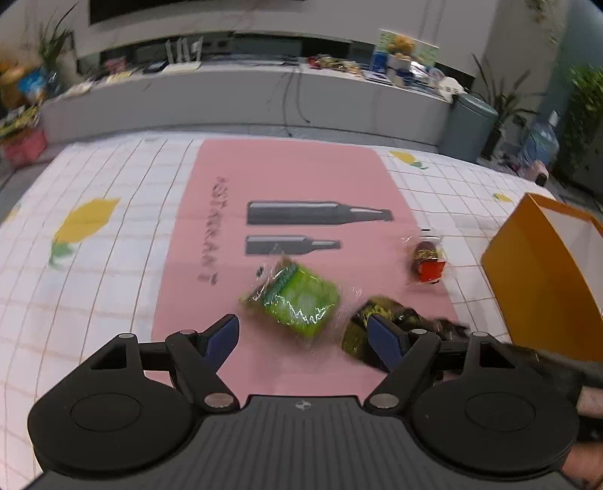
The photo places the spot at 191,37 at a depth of 106.8 centimetres.
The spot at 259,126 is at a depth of 129.1 centimetres.
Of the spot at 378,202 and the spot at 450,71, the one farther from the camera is the spot at 450,71.
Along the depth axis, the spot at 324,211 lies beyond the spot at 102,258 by 7.6 centimetres.
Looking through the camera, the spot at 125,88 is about 101.9 centimetres away.
